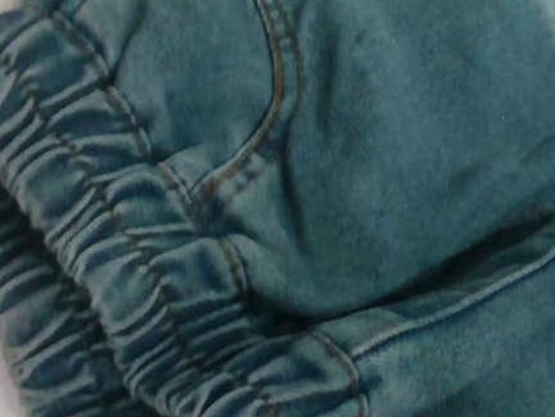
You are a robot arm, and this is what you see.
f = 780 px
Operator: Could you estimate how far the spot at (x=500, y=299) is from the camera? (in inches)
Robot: Estimated at 8.8 inches.
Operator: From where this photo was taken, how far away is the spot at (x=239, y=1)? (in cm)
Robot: Maybe 25.6 centimetres.
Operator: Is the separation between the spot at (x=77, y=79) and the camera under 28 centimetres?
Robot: Yes
